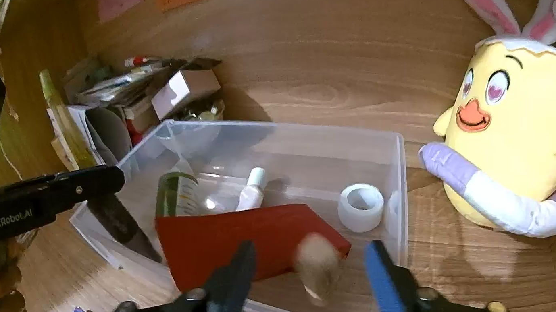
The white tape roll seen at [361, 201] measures 37 mm across.
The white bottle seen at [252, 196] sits 229 mm from the camera.
